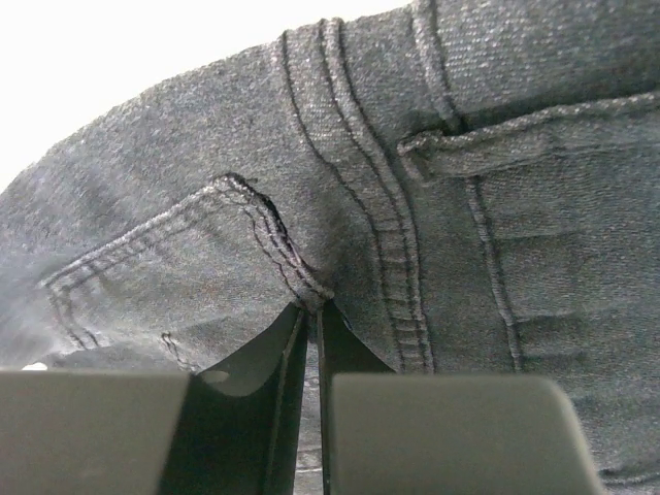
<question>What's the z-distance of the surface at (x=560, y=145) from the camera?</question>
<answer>3.0in</answer>
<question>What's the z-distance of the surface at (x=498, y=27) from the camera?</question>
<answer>2.7in</answer>
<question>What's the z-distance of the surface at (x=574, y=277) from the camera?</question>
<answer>4.2in</answer>
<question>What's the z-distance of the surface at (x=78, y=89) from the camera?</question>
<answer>4.3in</answer>
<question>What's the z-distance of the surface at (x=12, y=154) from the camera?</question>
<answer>5.4in</answer>
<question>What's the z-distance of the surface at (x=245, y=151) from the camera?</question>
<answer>4.2in</answer>
